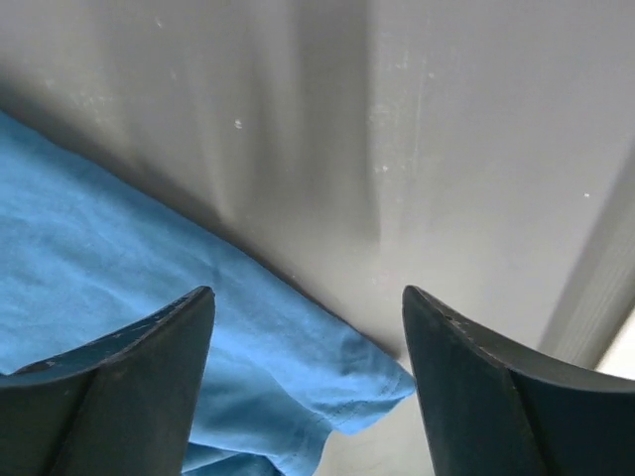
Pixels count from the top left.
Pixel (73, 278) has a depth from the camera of 15.0 cm.
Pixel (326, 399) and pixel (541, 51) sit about 17.7 cm from each other.
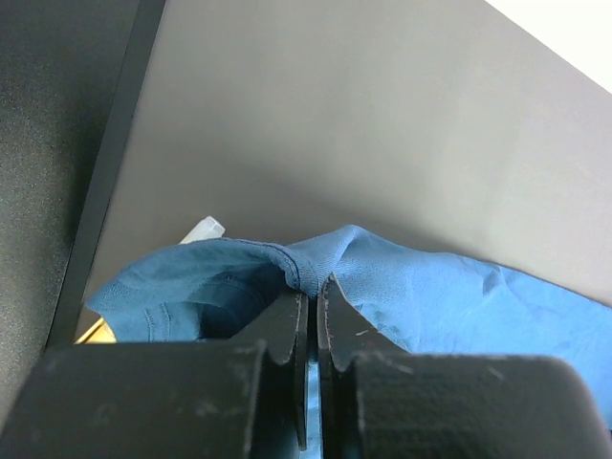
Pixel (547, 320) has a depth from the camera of 36.3 cm.
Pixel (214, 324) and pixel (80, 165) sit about 10.4 cm from each other.
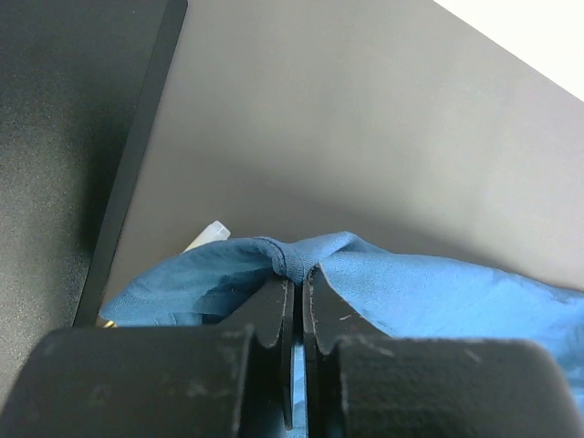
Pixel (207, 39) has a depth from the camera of 20.3 cm.
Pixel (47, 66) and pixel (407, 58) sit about 22.3 cm from each other.
